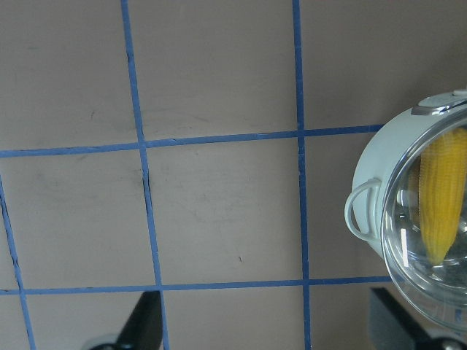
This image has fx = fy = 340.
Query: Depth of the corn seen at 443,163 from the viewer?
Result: Around 40.4 cm.
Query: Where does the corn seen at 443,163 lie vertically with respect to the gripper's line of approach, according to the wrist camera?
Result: 4.7 cm up.
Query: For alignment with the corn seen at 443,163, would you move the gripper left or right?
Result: Right.
